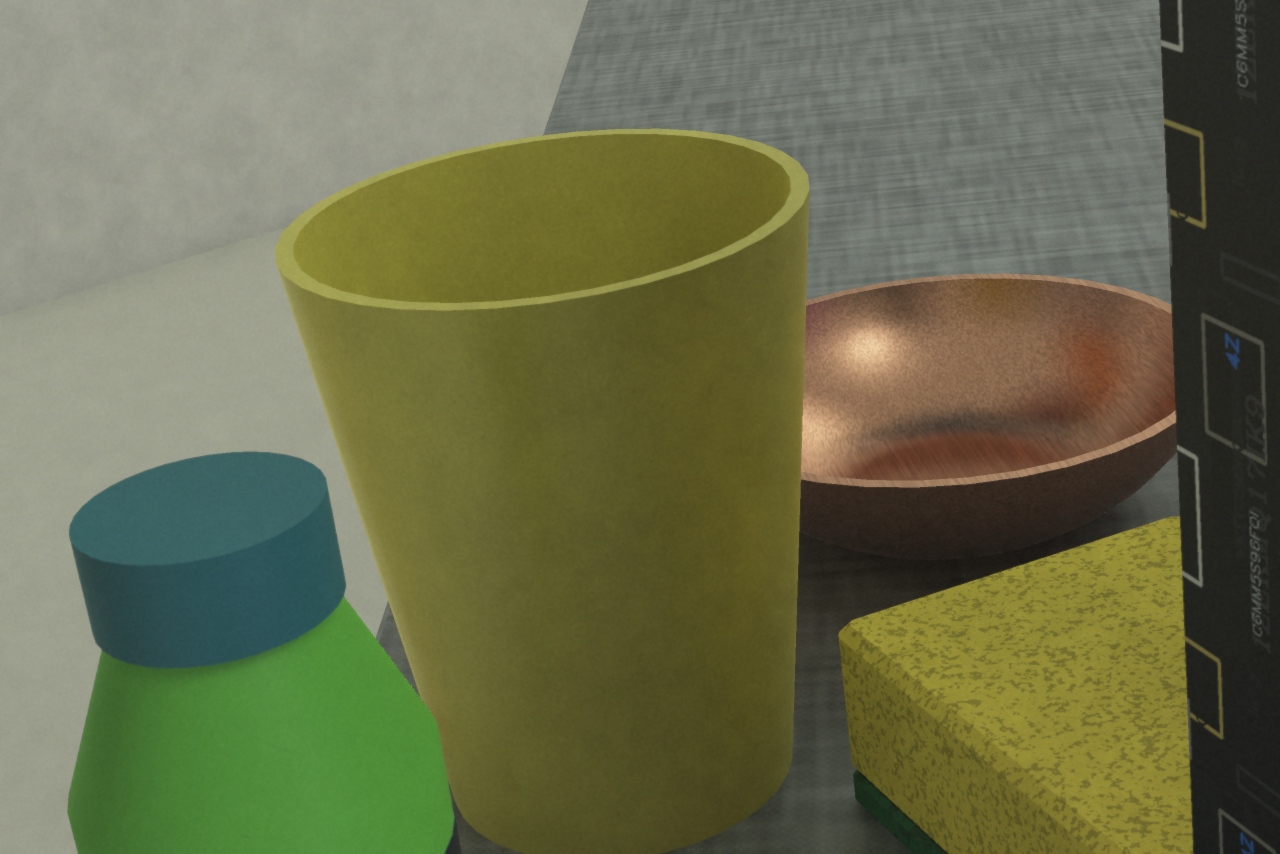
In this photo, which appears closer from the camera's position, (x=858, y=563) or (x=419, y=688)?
(x=419, y=688)

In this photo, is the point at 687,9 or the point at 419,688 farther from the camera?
the point at 687,9

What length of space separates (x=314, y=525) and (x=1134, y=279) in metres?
0.391

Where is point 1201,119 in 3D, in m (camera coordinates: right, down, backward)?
(0.060, -0.033, -0.259)

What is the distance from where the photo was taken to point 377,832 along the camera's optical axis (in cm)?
28.2

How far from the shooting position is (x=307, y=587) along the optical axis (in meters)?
0.278

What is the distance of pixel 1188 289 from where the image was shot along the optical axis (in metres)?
0.270

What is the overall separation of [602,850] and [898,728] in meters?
0.056

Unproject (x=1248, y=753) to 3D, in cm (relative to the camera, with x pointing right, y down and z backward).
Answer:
(7.1, 3.8, -28.4)

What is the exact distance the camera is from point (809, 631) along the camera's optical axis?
0.478 metres

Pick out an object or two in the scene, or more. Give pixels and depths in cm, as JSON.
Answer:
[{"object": "bowl", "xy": [979, 411], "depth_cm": 54.9}]

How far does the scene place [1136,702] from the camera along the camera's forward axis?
1.220 feet

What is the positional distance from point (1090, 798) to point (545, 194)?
15.4 cm

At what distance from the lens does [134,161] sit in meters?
3.447

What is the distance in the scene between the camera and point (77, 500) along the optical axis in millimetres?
2765

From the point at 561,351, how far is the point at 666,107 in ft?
1.569

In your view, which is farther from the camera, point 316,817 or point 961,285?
point 961,285

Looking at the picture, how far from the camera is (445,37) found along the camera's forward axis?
3.676 m
